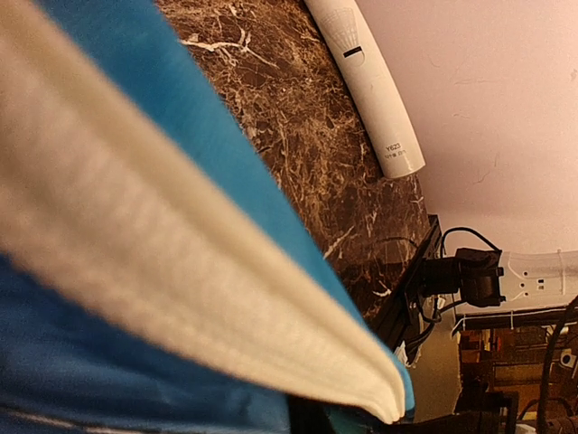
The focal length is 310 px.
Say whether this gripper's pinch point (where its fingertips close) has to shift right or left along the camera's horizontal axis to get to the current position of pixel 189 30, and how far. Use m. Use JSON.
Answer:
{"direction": "left", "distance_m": 0.079}

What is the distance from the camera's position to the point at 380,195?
423 millimetres

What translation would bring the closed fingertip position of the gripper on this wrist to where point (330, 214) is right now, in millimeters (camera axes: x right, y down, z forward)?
(49, -58, 228)

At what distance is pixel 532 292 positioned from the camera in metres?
0.338

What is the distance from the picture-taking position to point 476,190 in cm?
58.4

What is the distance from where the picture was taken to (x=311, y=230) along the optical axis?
0.292m

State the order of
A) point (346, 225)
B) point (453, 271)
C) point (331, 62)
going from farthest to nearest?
point (453, 271) → point (331, 62) → point (346, 225)

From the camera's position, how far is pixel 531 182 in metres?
0.505

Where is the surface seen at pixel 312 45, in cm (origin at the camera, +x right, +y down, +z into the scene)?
(4.1, -22.5, 36.1)

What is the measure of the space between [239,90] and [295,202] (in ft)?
0.363

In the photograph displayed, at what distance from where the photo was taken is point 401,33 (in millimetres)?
557

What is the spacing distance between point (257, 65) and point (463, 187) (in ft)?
1.768

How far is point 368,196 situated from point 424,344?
301mm

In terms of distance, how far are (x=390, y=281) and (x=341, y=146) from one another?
7.76 inches

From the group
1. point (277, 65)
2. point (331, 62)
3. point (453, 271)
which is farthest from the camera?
point (453, 271)

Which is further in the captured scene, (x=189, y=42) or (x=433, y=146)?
(x=433, y=146)

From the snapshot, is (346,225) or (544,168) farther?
(544,168)

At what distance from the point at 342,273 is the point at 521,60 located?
562 millimetres

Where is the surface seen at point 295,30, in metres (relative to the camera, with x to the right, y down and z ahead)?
(0.018, -0.234, 0.339)

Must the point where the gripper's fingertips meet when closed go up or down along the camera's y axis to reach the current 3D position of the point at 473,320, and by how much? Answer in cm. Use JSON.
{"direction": "down", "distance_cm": 20.5}

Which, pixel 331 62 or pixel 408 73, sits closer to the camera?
pixel 331 62

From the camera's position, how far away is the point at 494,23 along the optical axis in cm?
43.2

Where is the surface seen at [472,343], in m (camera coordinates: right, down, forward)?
(2.581, 1.680, 3.400)

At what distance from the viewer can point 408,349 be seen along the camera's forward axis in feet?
1.418

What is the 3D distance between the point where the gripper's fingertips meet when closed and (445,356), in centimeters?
67.1

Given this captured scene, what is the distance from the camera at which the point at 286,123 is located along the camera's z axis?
0.291 metres

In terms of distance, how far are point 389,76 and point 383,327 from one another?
13.22 inches
